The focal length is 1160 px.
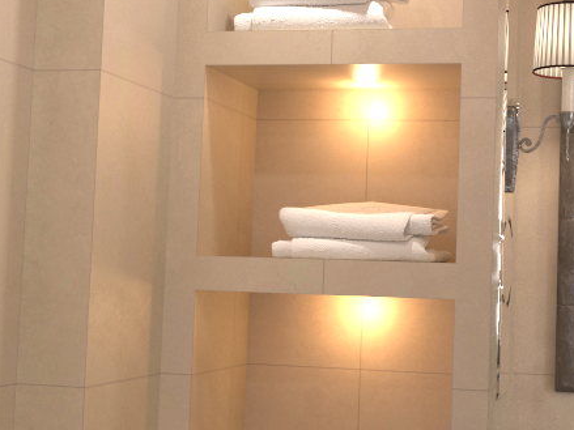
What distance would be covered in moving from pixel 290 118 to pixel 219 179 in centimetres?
33

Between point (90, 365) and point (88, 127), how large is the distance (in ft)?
1.58

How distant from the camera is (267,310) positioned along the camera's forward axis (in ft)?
9.98

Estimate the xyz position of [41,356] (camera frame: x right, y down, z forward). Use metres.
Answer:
(-0.49, 0.28, 2.40)

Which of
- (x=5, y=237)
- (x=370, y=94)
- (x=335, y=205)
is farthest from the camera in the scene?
(x=370, y=94)

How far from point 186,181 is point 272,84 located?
40 centimetres

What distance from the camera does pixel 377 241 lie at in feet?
8.62

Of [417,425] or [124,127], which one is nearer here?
[124,127]

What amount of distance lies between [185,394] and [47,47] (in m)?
0.84

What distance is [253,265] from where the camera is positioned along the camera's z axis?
8.74ft

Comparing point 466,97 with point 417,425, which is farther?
point 417,425

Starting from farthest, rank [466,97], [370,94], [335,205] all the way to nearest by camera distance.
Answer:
1. [370,94]
2. [335,205]
3. [466,97]

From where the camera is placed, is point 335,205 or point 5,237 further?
point 335,205

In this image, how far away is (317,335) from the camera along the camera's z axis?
300 cm

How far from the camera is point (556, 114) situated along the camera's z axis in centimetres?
296

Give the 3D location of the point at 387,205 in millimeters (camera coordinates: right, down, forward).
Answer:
(240, -22, 2755)

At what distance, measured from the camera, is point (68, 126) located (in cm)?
241

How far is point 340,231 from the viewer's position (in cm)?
265

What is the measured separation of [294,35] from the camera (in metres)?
2.67

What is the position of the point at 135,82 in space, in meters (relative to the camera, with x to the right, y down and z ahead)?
(-0.33, -0.29, 2.55)

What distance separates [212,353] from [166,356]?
5.5 inches

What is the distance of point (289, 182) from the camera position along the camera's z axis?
3042 millimetres

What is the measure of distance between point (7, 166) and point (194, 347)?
24.8 inches
